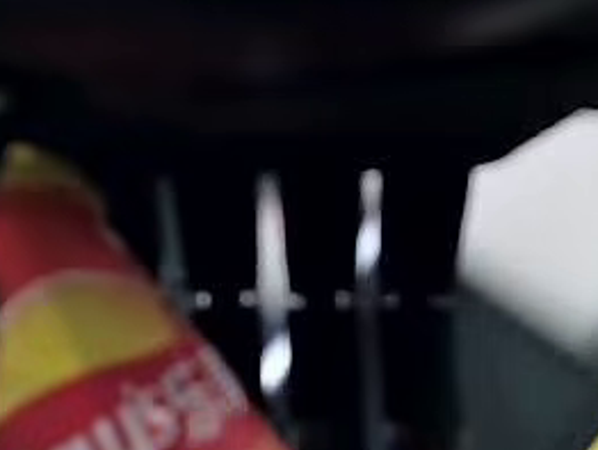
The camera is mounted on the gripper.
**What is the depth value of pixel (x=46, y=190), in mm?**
69 millimeters

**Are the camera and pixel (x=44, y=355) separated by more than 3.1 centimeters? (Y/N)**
Y

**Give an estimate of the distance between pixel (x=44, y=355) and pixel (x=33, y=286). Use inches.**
0.3 inches

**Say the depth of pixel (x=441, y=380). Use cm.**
11.7 centimeters

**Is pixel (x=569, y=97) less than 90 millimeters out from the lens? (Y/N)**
Y

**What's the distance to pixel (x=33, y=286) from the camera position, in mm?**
62 millimeters

